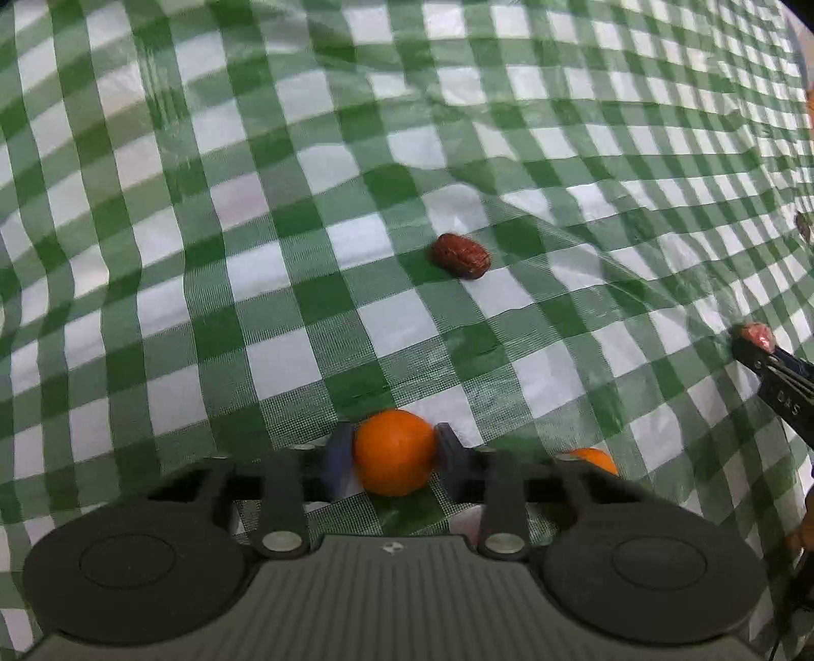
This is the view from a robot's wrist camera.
**Tell me the coordinates of the brown date in the camera's frame of reference, where the axes are x forward, y left, z up, in m.**
(0.200, -0.036, 0.044)

